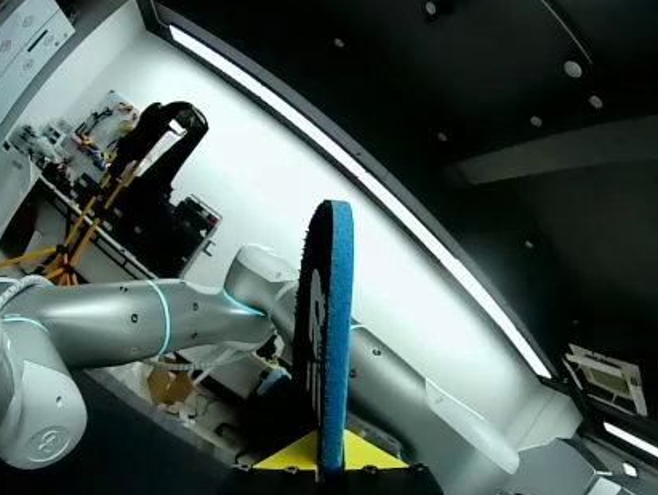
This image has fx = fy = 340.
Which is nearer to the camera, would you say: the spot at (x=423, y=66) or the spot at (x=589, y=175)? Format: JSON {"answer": "spot at (x=589, y=175)"}
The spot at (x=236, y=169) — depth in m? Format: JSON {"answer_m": 3.03}
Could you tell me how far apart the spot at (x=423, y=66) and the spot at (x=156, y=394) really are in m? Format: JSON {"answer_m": 3.32}
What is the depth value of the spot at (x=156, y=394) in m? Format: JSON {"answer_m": 2.11}
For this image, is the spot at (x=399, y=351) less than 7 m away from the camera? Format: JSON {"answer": true}
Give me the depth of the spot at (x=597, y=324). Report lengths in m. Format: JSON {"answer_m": 3.08}
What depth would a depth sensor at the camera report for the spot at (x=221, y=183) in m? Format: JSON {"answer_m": 2.98}
